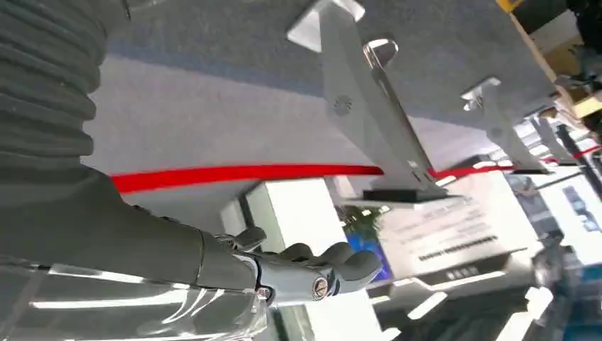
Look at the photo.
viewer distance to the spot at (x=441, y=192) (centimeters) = 118.7
